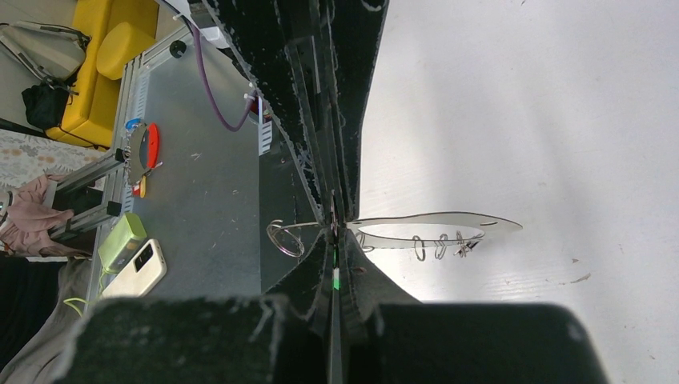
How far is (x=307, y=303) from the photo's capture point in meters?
0.074

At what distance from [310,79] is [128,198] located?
0.750 meters

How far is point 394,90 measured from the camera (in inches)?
18.26

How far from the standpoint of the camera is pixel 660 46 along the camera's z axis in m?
0.327

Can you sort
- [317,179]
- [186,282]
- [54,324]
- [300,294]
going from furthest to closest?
[54,324] → [186,282] → [317,179] → [300,294]

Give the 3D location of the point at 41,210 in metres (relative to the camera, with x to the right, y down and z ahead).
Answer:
(-0.691, 0.036, 0.791)

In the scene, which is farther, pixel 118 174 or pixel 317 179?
pixel 118 174

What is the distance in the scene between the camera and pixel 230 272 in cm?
51.4

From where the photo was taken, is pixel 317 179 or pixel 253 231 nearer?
pixel 317 179

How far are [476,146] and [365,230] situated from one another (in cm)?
16.1

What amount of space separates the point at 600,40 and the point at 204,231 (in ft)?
1.907

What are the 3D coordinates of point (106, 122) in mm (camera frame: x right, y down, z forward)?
(-1418, -444, 2079)

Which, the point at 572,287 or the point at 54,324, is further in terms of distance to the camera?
the point at 54,324

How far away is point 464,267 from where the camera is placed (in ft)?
1.173

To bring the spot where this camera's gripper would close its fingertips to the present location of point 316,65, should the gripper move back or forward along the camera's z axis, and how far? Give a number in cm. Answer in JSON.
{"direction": "back", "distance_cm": 5.3}

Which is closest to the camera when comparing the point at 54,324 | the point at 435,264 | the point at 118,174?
the point at 435,264

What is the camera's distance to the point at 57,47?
212.9 cm

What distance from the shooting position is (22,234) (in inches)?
30.87

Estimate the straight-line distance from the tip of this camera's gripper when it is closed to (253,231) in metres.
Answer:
0.389

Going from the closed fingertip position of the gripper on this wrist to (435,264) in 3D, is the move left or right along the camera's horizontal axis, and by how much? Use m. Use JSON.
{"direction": "right", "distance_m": 0.105}

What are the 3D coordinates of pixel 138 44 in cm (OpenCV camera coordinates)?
(-121.7, -91.4, 207.4)

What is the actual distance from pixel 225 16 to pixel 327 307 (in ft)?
0.245

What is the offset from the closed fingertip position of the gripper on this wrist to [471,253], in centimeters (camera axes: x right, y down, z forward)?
(13.8, 4.3, 20.9)

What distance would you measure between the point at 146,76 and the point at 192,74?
18.5 cm

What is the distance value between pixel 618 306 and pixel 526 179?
13.5 centimetres

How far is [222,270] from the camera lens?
20.64 inches

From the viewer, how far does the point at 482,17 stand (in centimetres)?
43.0
